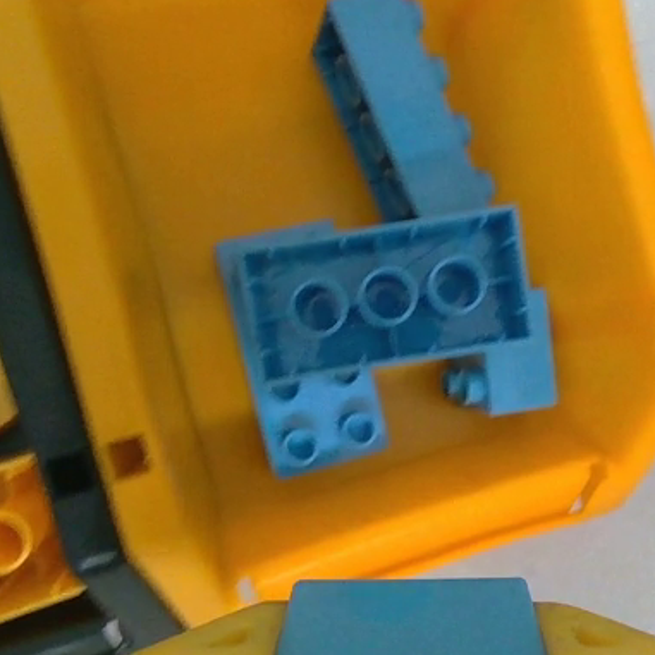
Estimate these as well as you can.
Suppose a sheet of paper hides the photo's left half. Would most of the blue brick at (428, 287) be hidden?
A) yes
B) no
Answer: B
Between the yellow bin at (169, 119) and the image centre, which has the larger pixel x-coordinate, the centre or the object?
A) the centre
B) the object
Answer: A
